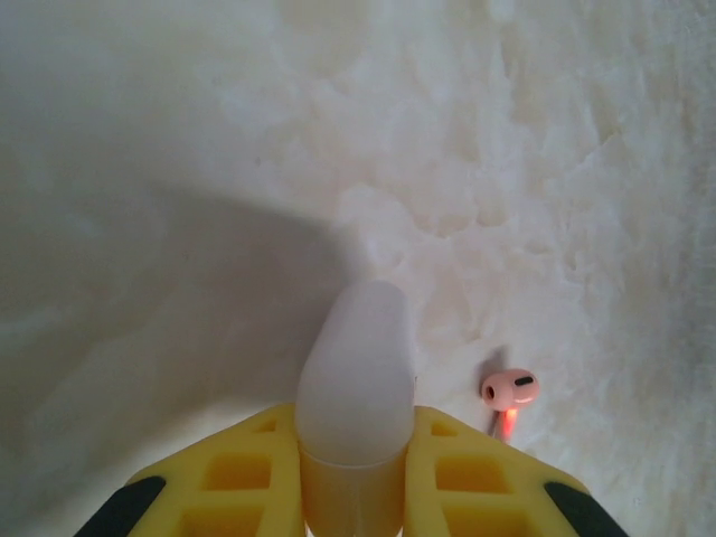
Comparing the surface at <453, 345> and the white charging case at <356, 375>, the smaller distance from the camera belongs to the white charging case at <356, 375>.
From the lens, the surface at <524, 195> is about 19.0 cm away.
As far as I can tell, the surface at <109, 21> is 8.8 cm from the camera.
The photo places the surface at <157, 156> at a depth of 9.5 cm.
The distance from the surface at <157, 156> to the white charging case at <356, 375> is 6.4 cm.
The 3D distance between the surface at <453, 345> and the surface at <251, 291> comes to 8.4 cm.
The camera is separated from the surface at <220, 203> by 10.4 cm.
